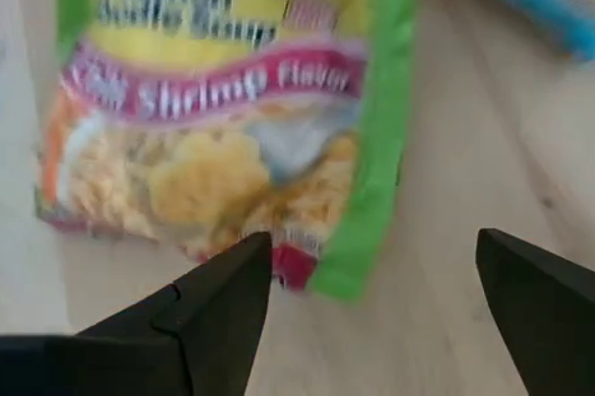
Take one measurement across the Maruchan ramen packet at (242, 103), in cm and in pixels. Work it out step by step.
Real span ≈ 12.1 cm
Opposite edges: (57, 84), (404, 120)
Span in the image = √((404 − 57)² + (120 − 84)²) = 349 px
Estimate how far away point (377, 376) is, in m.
0.147
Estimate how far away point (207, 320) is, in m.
0.066
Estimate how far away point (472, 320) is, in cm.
14.5
